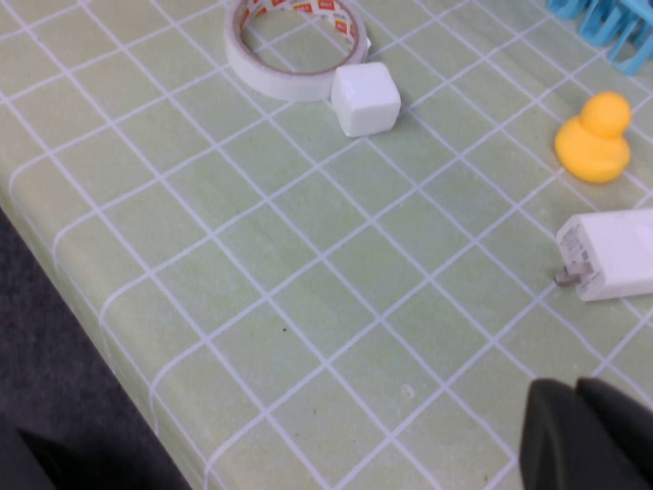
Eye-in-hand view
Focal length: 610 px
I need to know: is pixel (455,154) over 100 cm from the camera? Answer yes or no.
No
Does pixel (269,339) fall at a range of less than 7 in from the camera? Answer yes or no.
No
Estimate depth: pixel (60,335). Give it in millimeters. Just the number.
1144
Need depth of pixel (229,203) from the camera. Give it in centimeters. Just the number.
37
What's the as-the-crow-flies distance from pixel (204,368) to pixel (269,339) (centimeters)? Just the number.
4
